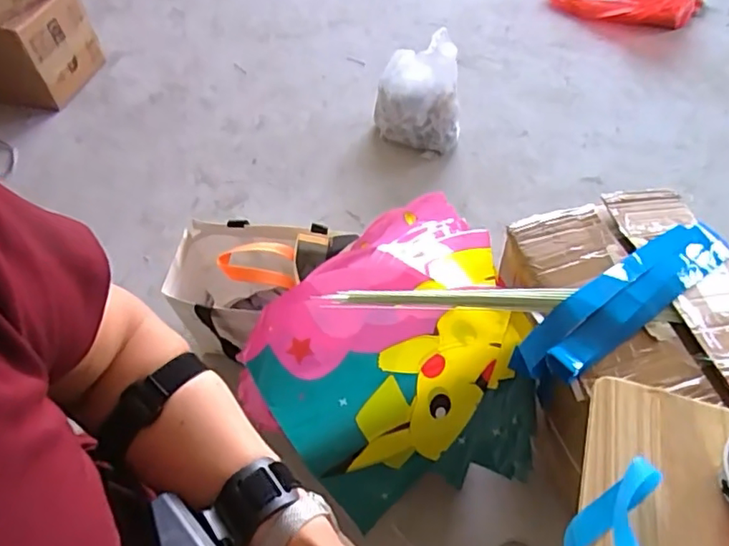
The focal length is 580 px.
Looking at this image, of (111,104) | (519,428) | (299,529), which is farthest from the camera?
(111,104)

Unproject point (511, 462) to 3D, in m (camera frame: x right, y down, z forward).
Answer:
(0.249, 0.318, 0.979)

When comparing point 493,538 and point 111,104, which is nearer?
point 493,538

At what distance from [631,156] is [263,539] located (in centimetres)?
155.9

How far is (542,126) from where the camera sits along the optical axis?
1714 millimetres

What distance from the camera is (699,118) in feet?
5.653

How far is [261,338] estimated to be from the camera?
95.4 cm

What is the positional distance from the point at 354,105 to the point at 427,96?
0.278m

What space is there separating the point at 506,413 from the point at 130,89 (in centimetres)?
160.2

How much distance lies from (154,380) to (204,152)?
1429 millimetres

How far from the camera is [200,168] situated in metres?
1.659

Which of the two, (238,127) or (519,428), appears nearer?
(519,428)

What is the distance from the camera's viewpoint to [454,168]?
1.595 m

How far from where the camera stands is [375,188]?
1.558m

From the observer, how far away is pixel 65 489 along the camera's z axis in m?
0.265

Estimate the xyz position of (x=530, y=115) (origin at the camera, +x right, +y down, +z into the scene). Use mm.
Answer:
(517, -492, 1745)

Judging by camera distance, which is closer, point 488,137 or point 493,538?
point 493,538

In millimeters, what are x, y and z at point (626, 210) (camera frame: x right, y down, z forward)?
(470, -113, 1008)

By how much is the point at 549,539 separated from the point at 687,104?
1391mm

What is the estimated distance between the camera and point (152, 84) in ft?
6.348

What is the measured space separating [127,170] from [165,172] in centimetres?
13.7

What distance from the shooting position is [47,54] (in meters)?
1.716

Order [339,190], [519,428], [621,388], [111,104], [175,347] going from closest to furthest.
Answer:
1. [175,347]
2. [621,388]
3. [519,428]
4. [339,190]
5. [111,104]
